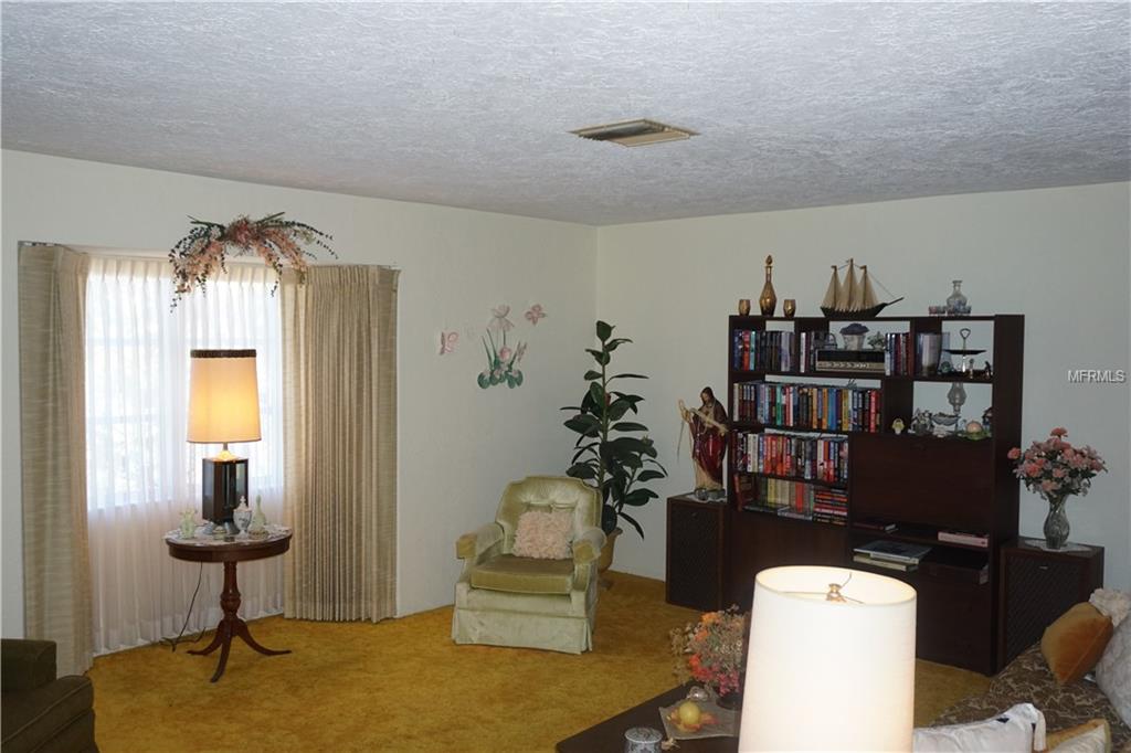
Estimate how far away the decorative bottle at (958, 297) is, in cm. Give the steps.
Edge pixels: (957, 279), (957, 315)
Actual size ≈ 18.7 cm
Size in pixels = 315 - 279 = 36 px
Focal length ≈ 970 px
Depth = focal length · actual size / size in pixels = 970 · 18.7 / 36 = 503.9 cm
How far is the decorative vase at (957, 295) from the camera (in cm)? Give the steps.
Edge pixels: (957, 279), (957, 315)
Actual size ≈ 18.6 cm
Size in pixels = 315 - 279 = 36 px
Depth = focal length · actual size / size in pixels = 970 · 18.6 / 36 = 501.2 cm
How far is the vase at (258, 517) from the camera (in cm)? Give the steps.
Edge pixels: (260, 495), (253, 534)
Actual size ≈ 19.9 cm
Size in pixels = √((260 - 253)² + (534 - 495)²) = 40 px
Depth = focal length · actual size / size in pixels = 970 · 19.9 / 40 = 482.6 cm
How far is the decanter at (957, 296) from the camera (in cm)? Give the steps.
Edge pixels: (957, 279), (957, 315)
Actual size ≈ 18.7 cm
Size in pixels = 315 - 279 = 36 px
Depth = focal length · actual size / size in pixels = 970 · 18.7 / 36 = 503.9 cm
